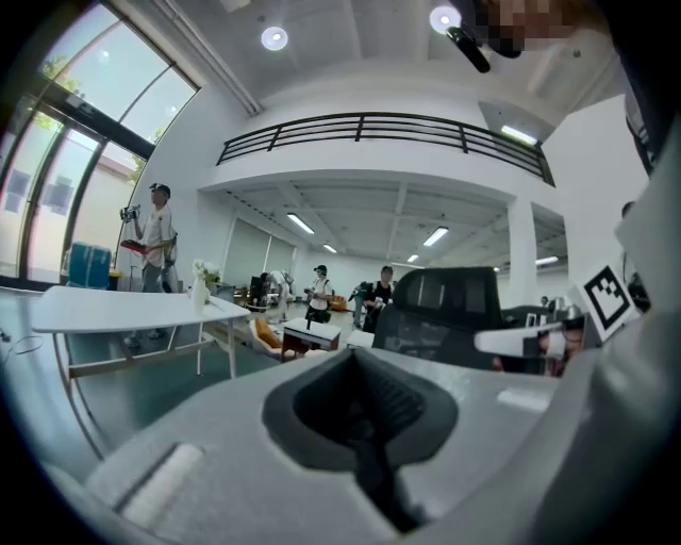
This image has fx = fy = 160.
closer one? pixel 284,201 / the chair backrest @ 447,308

The chair backrest @ 447,308.

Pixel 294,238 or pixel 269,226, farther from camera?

Pixel 294,238.

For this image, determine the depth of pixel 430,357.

About 0.38 meters.

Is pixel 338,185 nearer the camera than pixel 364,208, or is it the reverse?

Pixel 338,185.

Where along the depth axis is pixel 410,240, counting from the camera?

About 4.38 meters.

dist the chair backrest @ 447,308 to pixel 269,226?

About 5.42 meters.

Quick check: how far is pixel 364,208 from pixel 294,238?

About 3.53 meters.

